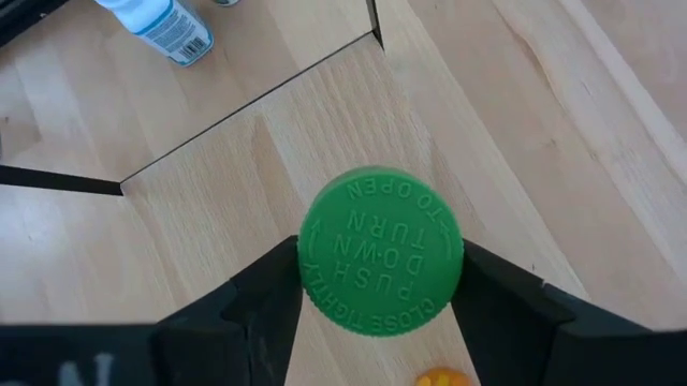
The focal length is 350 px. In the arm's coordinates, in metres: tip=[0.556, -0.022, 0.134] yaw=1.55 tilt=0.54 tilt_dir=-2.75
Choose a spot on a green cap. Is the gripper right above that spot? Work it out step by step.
Green cap: pixel (380, 240)
Going straight down, the gripper lands at: (377, 251)
Offset right in the picture ≈ 0.004 m
Offset up in the picture ≈ 0.004 m
Picture right, in the arm's axes = (cos(yaw), sin(yaw)) = (cos(1.55), sin(1.55)) = (0.021, 1.000)
Picture up, in the arm's axes = (-sin(yaw), cos(yaw)) = (-1.000, 0.021)
Move = offset right × picture right + offset up × picture up = 0.004 × (0.021, 1.000) + 0.004 × (-1.000, 0.021) = (-0.004, 0.004) m
Goal = tip + move = (0.556, -0.022) + (-0.004, 0.004) = (0.552, -0.018) m
Length of the move = √((-0.004)² + 0.004²) = 0.006 m
Lined up (within 0.02 m)? 0.006 < 0.02, so yes
